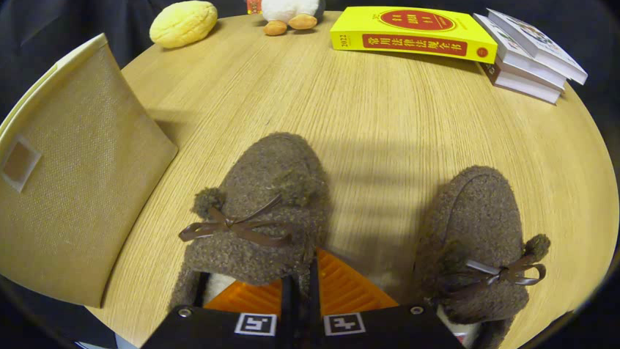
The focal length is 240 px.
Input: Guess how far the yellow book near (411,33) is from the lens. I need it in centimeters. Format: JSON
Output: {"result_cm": 26.1}
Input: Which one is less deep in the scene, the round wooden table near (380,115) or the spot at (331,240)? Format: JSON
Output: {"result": "spot at (331,240)"}
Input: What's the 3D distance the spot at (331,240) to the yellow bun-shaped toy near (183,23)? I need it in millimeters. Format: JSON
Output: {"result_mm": 534}
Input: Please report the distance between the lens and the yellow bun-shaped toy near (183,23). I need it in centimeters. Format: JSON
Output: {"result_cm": 35.5}
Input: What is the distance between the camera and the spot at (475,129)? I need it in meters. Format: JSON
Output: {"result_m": 0.223}
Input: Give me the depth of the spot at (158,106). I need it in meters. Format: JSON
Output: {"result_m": 0.305}
